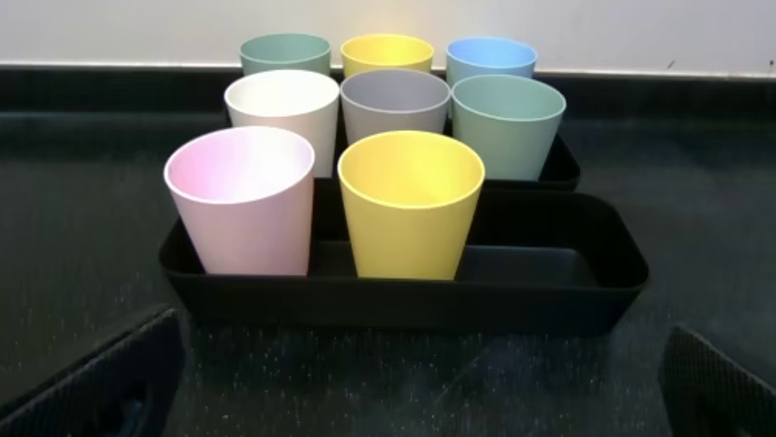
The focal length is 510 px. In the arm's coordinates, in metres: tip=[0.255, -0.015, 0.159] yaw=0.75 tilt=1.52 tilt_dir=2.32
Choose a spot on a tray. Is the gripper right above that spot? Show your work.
Tray: at (591, 265)
Where the gripper would land: below the image
Offset right in the image ~ 0.117 m
Offset up in the image ~ 0.196 m
Image right, in the arm's axes = (cos(yaw), sin(yaw)) = (cos(0.75), sin(0.75)) = (0.732, 0.682)
Image up, in the arm's axes = (-sin(yaw), cos(yaw)) = (-0.682, 0.732)
Move = offset right * image right + offset up * image up = 0.117 * (0.732, 0.682) + 0.196 * (-0.682, 0.732) = (-0.048, 0.223) m
New position = tip + move = (0.255, -0.015) + (-0.048, 0.223) = (0.207, 0.208) m
Distance to move = sqrt((-0.048)**2 + 0.223**2) = 0.228 m
Lined up (within 0.02 m)? 0.228 >= 0.02, so no
